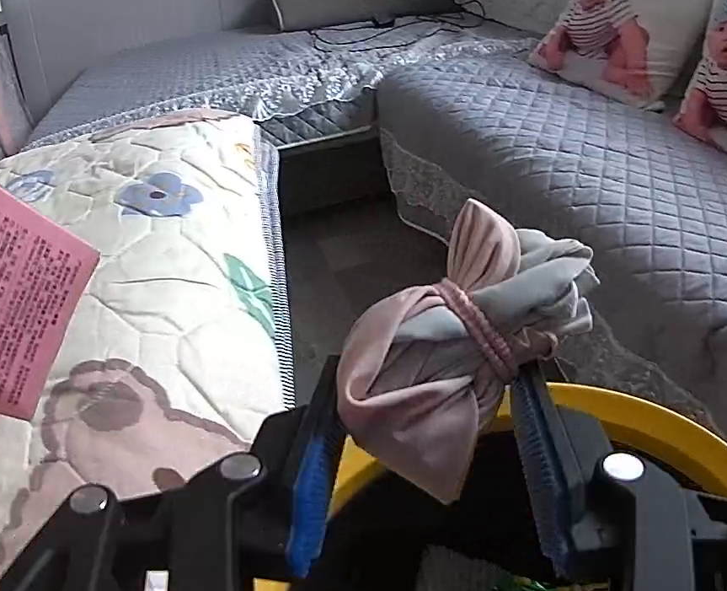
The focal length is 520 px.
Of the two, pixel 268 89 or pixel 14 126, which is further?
pixel 14 126

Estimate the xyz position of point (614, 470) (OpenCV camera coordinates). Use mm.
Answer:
(40, 30, 74)

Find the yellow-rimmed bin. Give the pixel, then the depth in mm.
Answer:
(670, 432), 236 mm

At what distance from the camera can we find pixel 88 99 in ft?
4.148

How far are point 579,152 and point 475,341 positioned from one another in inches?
27.99

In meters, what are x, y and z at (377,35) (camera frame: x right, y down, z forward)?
(0.028, -0.802, 1.469)

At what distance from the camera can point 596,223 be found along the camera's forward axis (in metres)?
0.583

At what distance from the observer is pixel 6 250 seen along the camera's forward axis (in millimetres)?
120

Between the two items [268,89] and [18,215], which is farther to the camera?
[268,89]

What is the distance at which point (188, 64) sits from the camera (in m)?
1.442

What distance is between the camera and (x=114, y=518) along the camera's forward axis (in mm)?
71

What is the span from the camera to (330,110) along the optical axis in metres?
1.201

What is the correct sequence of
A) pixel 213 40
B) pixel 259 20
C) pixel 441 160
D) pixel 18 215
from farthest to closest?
pixel 259 20 > pixel 213 40 > pixel 441 160 > pixel 18 215

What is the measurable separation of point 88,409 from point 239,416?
3.65 inches

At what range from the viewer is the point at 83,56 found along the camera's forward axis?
1.734 m

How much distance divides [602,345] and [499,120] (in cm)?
44.4

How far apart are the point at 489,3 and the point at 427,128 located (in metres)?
1.002

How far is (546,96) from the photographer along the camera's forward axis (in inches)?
36.79
